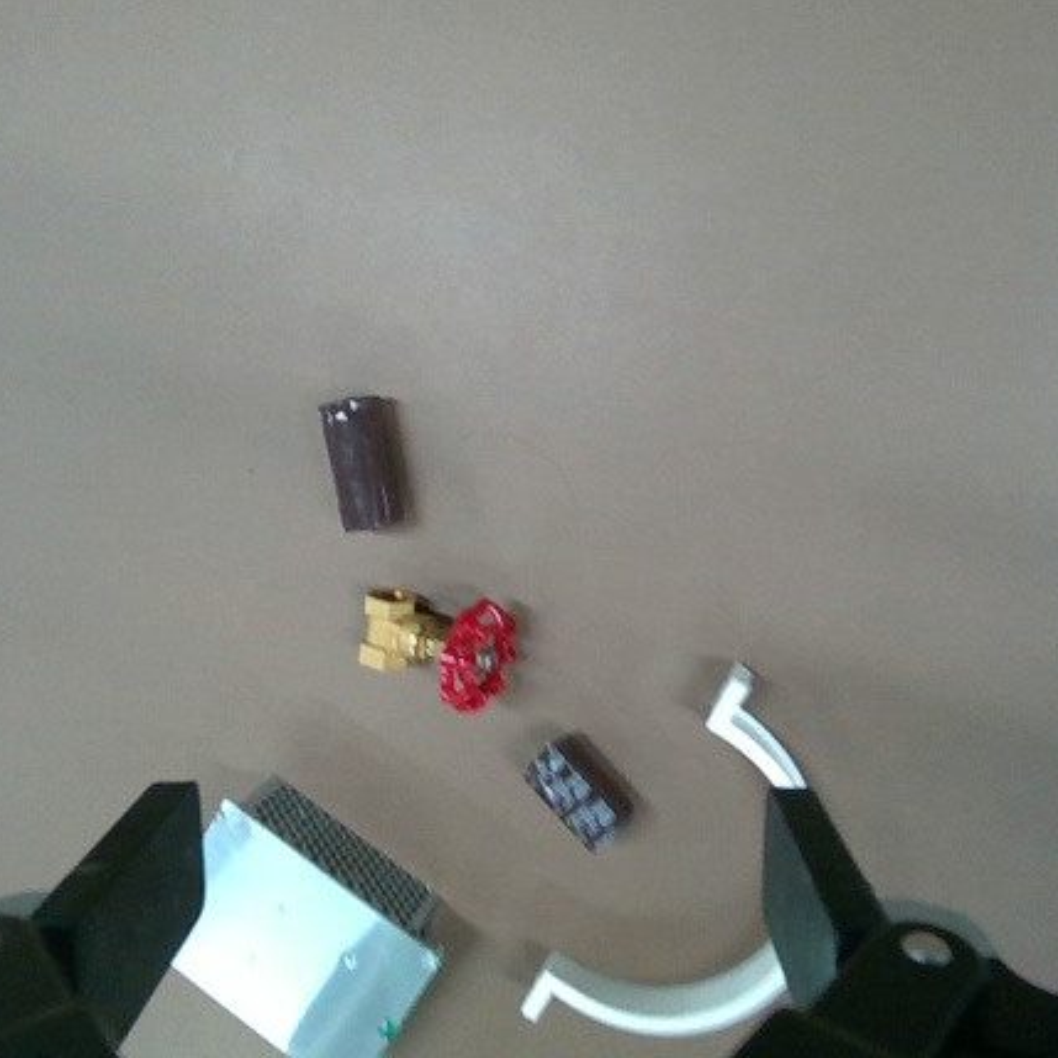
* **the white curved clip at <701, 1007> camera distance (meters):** 0.435
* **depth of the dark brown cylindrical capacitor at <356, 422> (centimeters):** 44.0
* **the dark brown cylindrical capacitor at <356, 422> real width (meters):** 0.033
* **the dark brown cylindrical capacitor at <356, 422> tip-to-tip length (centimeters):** 6.0
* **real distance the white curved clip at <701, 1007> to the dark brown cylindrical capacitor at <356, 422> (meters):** 0.311
